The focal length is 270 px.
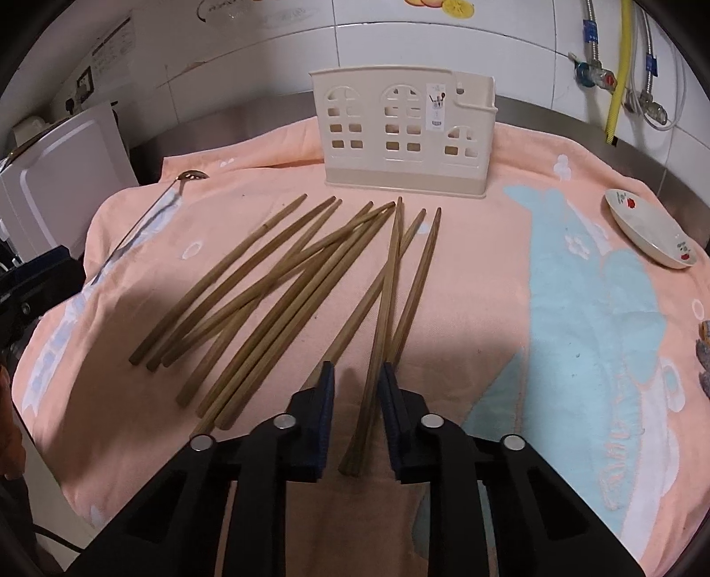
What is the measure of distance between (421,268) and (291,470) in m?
0.16

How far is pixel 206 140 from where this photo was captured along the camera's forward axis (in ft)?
1.23

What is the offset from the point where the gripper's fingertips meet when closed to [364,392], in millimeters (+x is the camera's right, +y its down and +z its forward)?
(5, 10, 8)

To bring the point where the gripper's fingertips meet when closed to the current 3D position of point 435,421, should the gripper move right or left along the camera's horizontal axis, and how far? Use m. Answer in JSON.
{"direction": "right", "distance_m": 0.024}

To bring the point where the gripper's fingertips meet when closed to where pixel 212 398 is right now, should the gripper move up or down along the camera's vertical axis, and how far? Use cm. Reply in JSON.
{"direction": "down", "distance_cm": 2.0}

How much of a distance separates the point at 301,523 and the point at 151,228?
1.286 feet

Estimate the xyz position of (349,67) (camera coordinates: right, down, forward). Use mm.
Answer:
(-4, -225, 191)

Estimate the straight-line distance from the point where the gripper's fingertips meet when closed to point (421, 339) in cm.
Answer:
5.0

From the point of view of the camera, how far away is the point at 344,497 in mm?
101

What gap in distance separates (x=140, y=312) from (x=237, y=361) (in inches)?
5.10

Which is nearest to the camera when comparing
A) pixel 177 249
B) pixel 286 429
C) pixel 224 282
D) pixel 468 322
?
pixel 286 429

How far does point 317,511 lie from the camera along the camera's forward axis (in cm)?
9.7

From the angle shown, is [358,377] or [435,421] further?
[358,377]

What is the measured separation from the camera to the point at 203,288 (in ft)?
0.66

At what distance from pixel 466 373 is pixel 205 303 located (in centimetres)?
18.5

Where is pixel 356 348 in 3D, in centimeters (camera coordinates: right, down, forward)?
(0.2, 2.7, 15.7)

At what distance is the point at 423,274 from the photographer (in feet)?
0.62

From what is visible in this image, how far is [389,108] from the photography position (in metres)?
0.22

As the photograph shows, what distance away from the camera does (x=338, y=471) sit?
0.11m

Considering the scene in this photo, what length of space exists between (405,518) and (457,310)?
127mm

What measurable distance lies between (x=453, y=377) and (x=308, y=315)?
9.6cm

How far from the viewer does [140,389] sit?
0.14 metres

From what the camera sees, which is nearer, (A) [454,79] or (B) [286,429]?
(B) [286,429]

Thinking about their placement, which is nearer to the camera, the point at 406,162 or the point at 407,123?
the point at 407,123

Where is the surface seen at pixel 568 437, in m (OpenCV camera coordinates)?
(0.118, 0.075, 0.101)

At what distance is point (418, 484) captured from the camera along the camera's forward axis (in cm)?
10.3

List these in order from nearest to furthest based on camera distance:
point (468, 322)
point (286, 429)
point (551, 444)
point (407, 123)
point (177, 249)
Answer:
point (286, 429), point (551, 444), point (468, 322), point (407, 123), point (177, 249)
